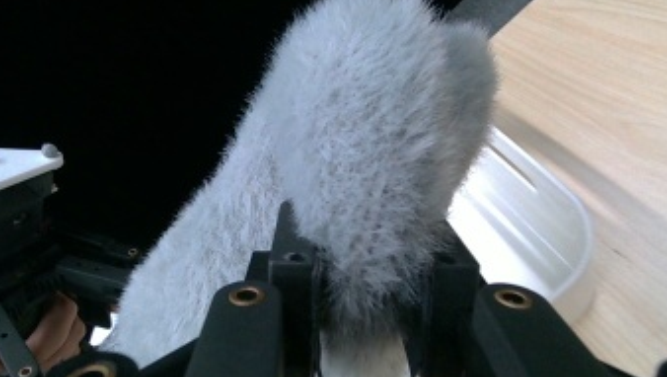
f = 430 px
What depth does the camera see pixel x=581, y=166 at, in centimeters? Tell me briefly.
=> Roughly 32.6 cm.
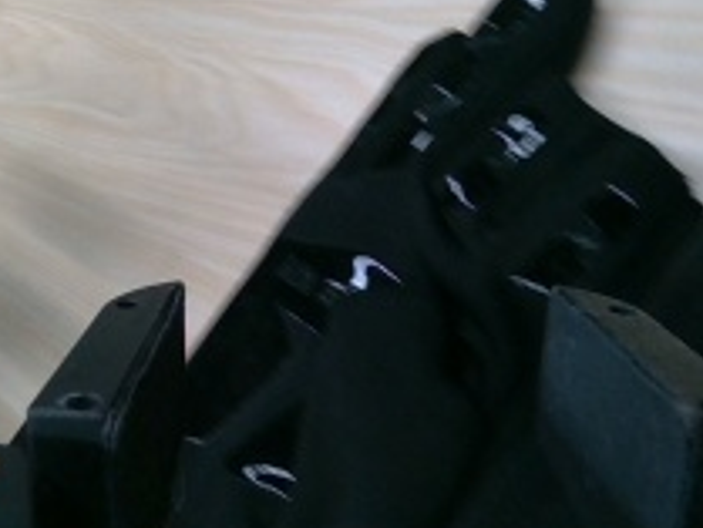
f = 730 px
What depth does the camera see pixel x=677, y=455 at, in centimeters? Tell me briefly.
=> Roughly 7.3 cm.
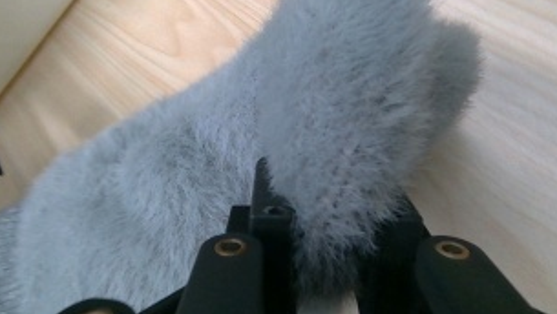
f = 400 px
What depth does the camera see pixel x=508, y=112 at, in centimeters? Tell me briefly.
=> Roughly 14.4 cm.
